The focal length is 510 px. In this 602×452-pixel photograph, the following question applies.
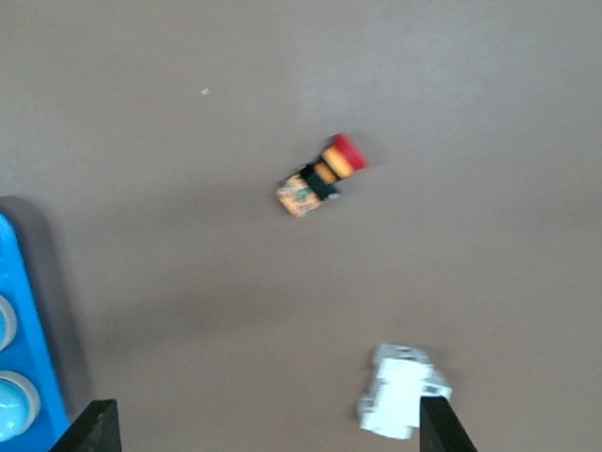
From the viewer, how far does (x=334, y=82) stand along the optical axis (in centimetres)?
45.1

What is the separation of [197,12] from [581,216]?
39.4cm

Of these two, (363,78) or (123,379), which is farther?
(123,379)

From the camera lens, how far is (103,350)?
49.5cm

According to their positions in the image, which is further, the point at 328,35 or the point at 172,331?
the point at 172,331

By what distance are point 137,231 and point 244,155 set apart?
0.123 m

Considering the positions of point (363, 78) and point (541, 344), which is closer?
point (363, 78)

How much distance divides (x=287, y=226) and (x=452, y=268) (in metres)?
0.160

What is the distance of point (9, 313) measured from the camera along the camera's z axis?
18.77 inches

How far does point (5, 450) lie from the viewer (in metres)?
0.501

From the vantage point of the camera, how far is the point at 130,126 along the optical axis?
1.500 feet

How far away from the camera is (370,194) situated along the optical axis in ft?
1.536

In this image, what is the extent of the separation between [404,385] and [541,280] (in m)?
0.165

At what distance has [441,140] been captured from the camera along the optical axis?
0.460 metres

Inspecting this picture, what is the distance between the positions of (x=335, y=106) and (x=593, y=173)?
24.5 centimetres

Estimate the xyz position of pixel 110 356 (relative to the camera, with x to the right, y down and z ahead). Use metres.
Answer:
(-0.186, 0.126, 0.496)

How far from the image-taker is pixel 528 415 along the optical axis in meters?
0.508

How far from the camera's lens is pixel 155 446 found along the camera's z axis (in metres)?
0.513

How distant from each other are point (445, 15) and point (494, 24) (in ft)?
0.144

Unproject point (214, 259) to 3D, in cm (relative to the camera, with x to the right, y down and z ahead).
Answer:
(-8.1, 3.1, 47.9)

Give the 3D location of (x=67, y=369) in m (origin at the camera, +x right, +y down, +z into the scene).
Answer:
(-0.228, 0.140, 0.499)
